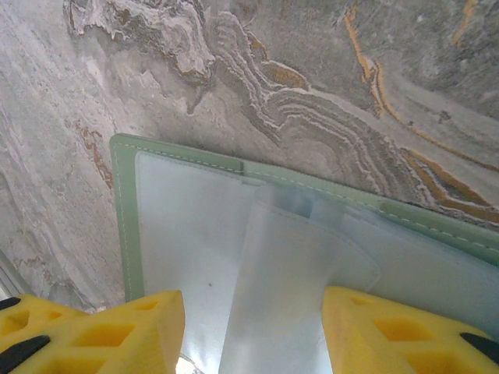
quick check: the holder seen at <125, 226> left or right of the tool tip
Left
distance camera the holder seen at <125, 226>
~13.3 centimeters
